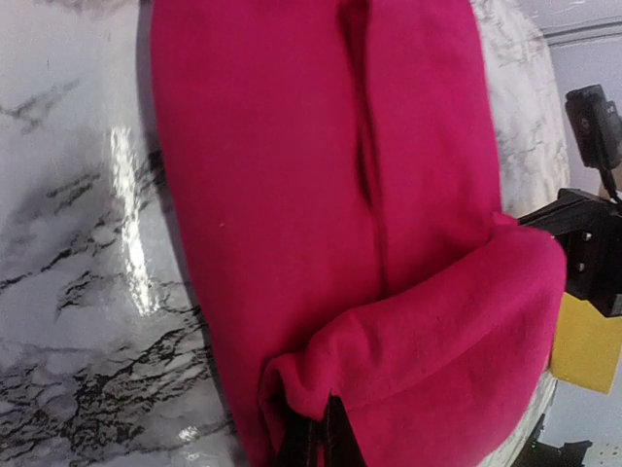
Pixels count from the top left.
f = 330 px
Question: Estimate the depth separation of the spot at (453, 81) relative to the spot at (218, 125). I need it in metres. Format: JSON
Answer: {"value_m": 0.076}

Question: Please tell me the depth of the spot at (235, 89) as seen from the camera. I need it in metres. Format: JSON
Answer: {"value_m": 0.089}

Question: Please tell me the depth of the spot at (128, 38) as seen from the camera. I need it in metres. Format: JSON
Answer: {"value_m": 0.073}

Question: Is the separation between the spot at (490, 187) and the camera under 0.38 m? Format: JSON
Answer: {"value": true}

